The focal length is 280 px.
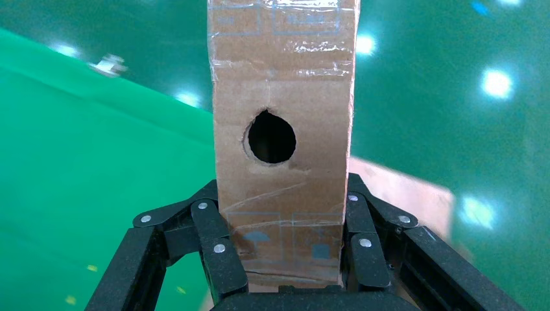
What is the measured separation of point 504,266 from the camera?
454 mm

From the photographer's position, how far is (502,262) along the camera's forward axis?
0.456 metres
